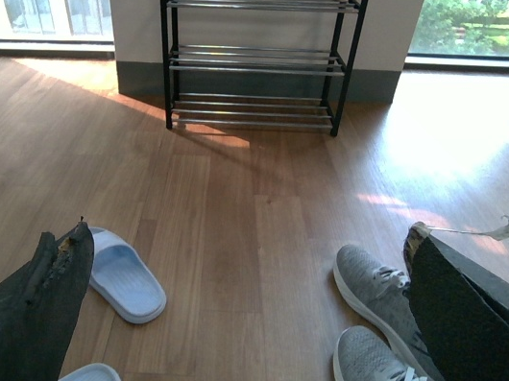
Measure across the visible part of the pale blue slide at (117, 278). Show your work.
True size ≈ 8.7 cm
Edge pixels: (101, 294), (139, 257)
Size in pixels = √((139 - 101)² + (294 - 257)²) = 53 px
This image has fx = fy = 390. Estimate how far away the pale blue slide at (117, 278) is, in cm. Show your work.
Depth = focal length · true size / size in pixels = 390 · 8.7 / 53 = 64.0 cm
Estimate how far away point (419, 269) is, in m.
0.091
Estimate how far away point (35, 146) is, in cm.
105.1
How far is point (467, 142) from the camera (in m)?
1.117
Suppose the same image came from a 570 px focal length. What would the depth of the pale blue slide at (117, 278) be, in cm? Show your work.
Depth = focal length · true size / size in pixels = 570 · 8.7 / 53 = 93.6 cm
